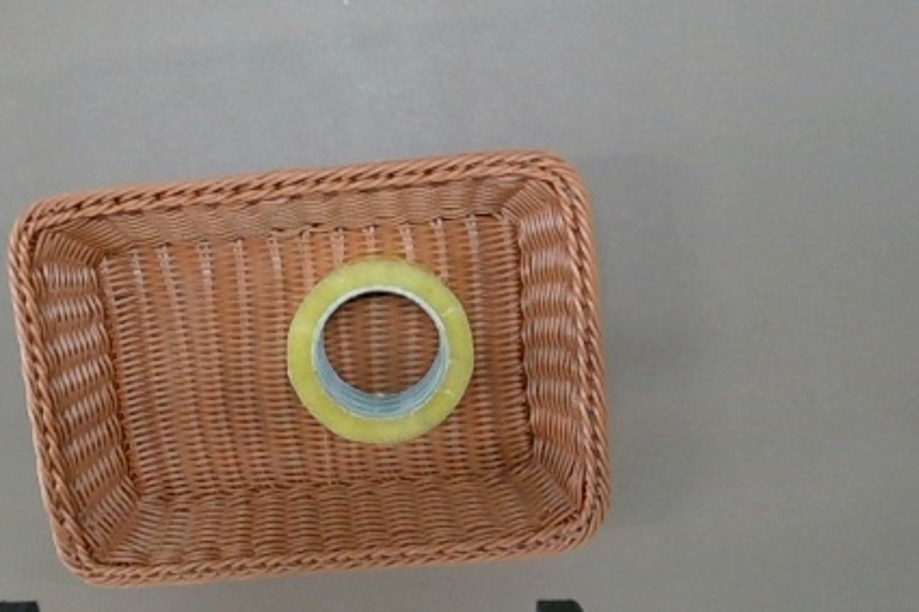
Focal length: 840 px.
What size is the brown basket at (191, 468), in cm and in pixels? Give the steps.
Real size ~ 34.2 cm
Edge pixels: (28, 397), (599, 346)
Apparent size = sqrt((599 - 28)**2 + (397 - 346)**2) = 573 px
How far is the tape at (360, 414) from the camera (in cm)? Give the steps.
Real size ~ 11.1 cm
Edge pixels: (288, 351), (472, 351)
Apparent size = 472 - 288 = 184 px
Distance from the camera = focal length * real size / apparent size = 840 * 11.1 / 184 = 50.7 cm
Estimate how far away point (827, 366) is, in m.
0.55
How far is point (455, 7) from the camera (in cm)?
52.6
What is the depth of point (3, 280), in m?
0.56
